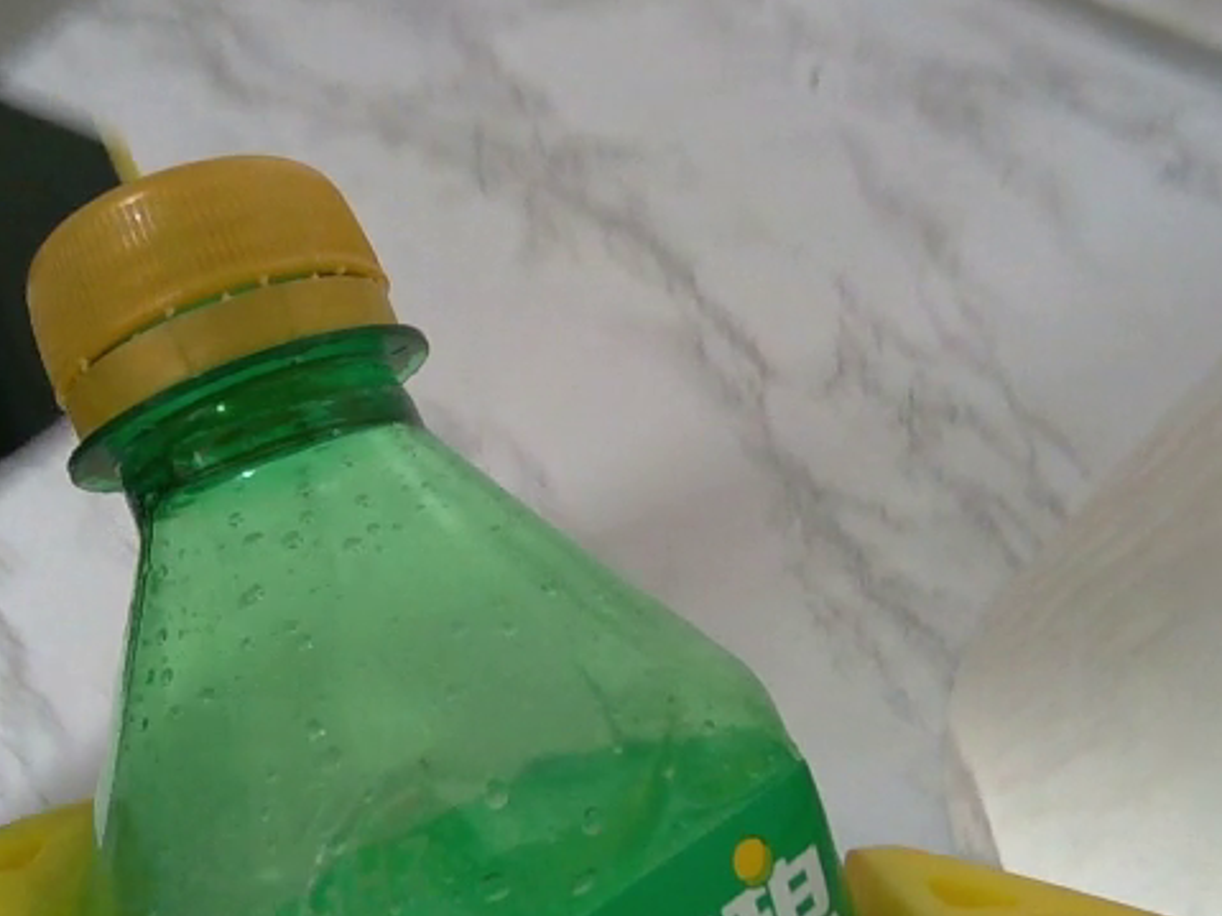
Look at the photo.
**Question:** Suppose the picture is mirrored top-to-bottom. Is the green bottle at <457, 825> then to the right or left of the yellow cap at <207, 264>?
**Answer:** right

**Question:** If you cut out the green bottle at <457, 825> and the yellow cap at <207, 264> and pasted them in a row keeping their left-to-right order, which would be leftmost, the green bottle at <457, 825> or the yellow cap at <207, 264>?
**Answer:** the yellow cap

